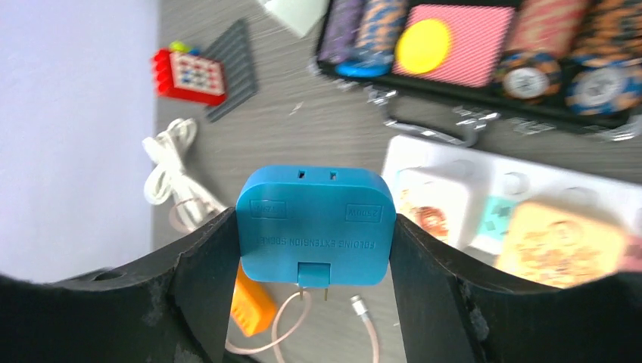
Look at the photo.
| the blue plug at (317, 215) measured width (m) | 0.063 |
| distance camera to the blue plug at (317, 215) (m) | 0.131 |
